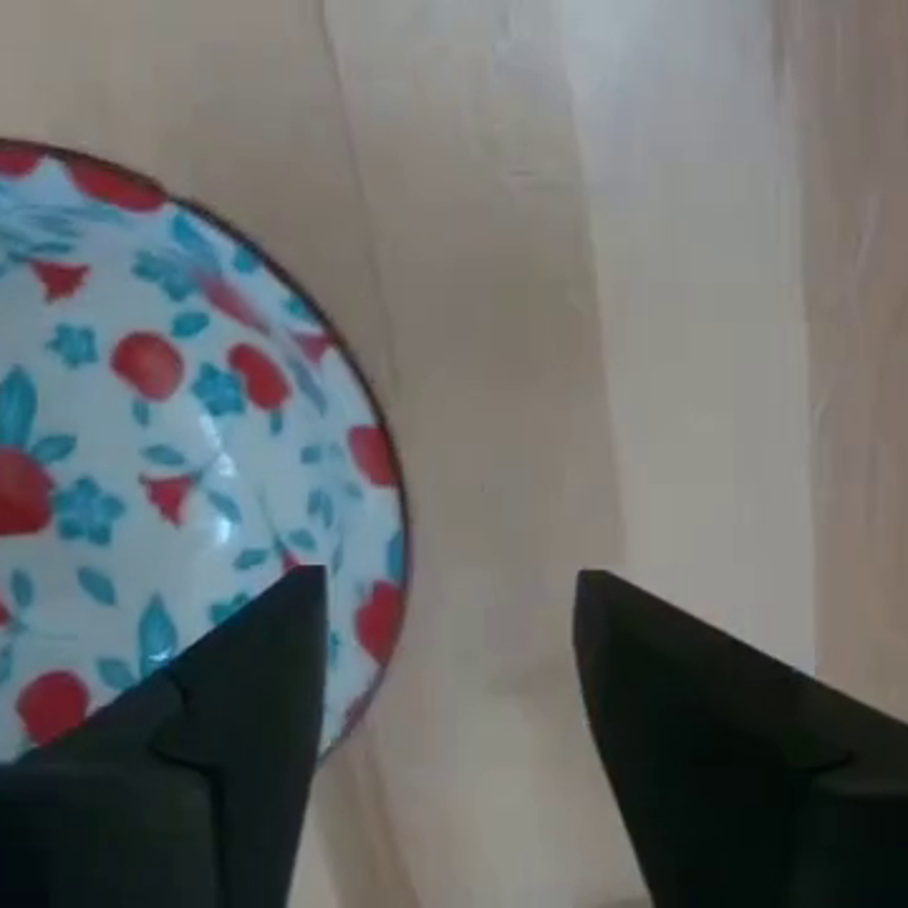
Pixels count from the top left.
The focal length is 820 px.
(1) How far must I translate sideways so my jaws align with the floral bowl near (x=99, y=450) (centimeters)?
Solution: 6.9 left
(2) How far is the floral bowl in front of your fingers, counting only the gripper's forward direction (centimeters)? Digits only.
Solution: 7.0
